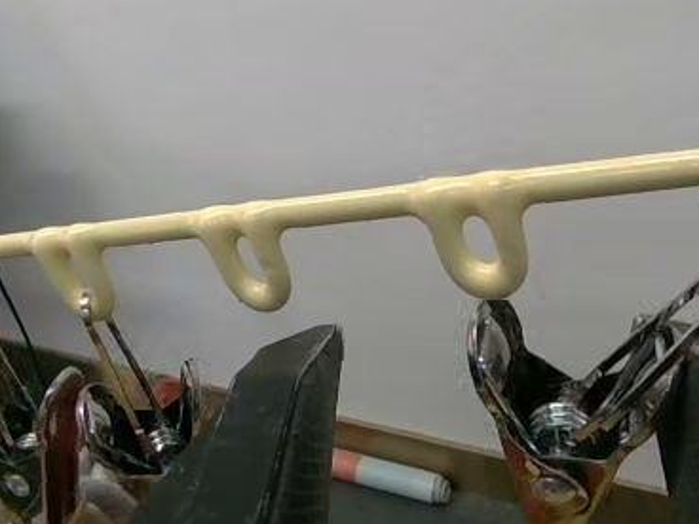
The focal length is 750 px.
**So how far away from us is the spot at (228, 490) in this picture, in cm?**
Roughly 6.7 centimeters.

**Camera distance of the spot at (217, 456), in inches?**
It's about 2.8 inches away.

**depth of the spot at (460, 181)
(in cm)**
Roughly 10.7 centimeters from the viewpoint.

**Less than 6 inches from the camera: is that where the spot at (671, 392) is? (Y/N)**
Y

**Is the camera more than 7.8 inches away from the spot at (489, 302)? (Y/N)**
N

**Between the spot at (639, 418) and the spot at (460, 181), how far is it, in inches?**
approx 1.6 inches

